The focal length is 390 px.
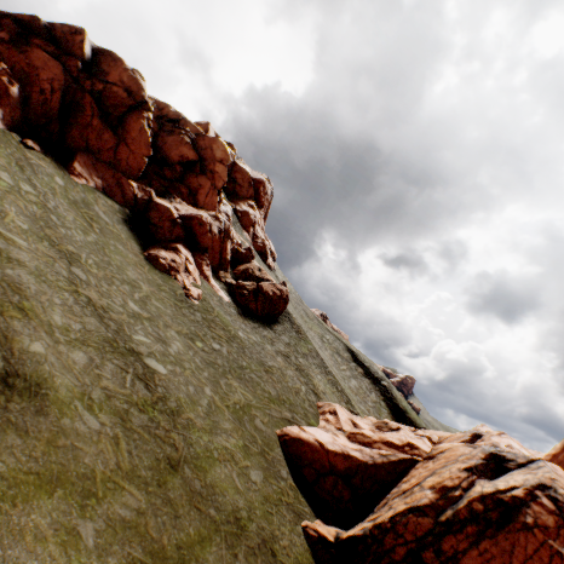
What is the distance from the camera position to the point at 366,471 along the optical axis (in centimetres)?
2493

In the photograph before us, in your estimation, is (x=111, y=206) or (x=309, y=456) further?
(x=111, y=206)

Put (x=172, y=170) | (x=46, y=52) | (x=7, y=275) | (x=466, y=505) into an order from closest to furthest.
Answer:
(x=466, y=505)
(x=7, y=275)
(x=46, y=52)
(x=172, y=170)

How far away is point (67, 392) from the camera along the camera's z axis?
16.5m

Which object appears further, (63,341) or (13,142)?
(13,142)

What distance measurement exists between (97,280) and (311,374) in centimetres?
2236

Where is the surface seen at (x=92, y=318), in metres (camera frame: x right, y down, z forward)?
(-9.99, 2.04, 21.62)

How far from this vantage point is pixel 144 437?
18.4 m

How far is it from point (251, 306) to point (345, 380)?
2362 centimetres

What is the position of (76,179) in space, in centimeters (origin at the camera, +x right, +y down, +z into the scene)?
(-1631, -812, 3324)

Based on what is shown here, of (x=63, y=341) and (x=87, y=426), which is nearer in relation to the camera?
(x=87, y=426)

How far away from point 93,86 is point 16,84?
297 inches

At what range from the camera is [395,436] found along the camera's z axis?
29.0 meters

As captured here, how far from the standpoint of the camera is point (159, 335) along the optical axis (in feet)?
85.5

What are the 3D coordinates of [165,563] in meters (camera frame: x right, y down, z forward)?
(-4.32, 10.57, 14.48)

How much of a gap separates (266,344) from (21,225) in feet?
73.2

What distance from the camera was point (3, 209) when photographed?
71.2 feet

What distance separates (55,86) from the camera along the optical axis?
3268 cm

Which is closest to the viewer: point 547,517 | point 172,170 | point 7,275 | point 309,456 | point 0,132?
point 547,517

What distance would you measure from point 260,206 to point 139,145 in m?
33.5

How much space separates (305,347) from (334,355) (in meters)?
21.3

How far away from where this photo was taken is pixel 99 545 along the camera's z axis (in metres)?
13.4

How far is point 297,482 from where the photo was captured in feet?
78.4
